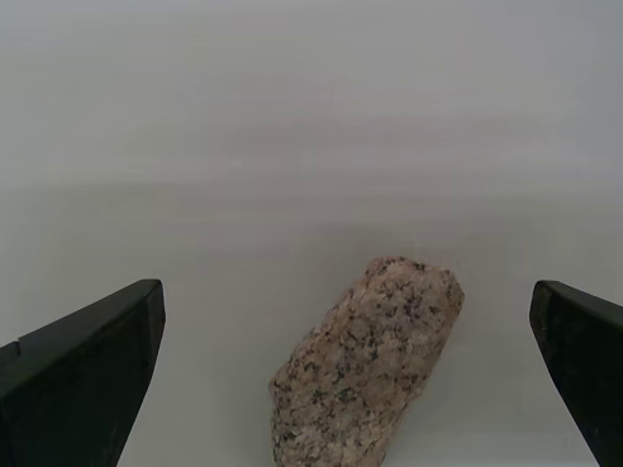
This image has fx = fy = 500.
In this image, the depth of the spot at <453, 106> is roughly 166 mm.
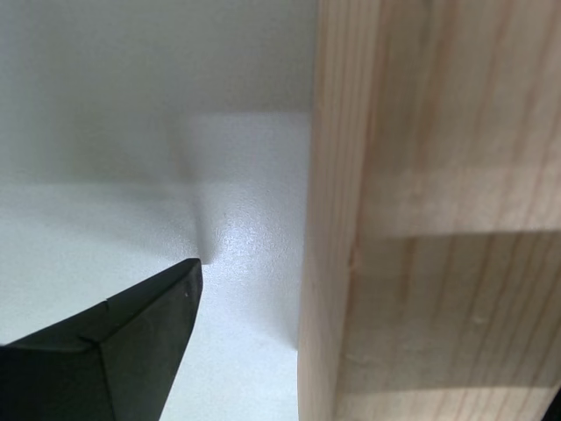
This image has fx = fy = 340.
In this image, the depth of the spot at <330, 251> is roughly 58 mm.
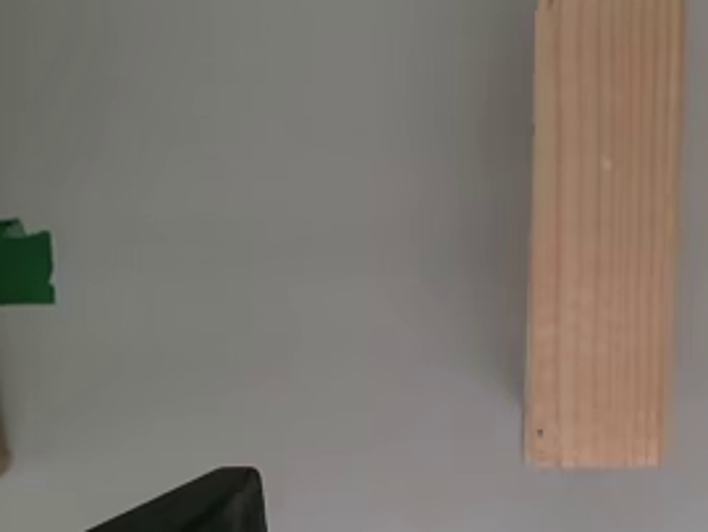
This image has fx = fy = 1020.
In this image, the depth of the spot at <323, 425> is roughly 320 mm.
